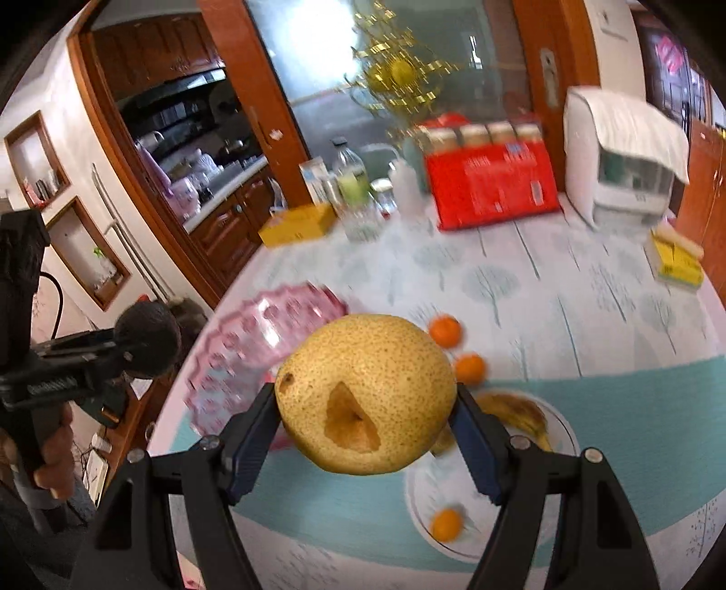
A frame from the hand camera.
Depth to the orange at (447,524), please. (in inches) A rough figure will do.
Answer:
I'd estimate 8 in.
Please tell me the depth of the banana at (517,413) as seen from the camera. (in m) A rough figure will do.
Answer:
Looks like 0.25 m.
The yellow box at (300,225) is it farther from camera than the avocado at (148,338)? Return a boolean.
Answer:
true
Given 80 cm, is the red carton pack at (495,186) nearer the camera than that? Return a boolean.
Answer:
true
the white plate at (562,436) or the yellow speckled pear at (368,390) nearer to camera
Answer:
Looks like the yellow speckled pear.
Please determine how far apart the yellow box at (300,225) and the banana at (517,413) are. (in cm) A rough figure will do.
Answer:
About 59 cm.
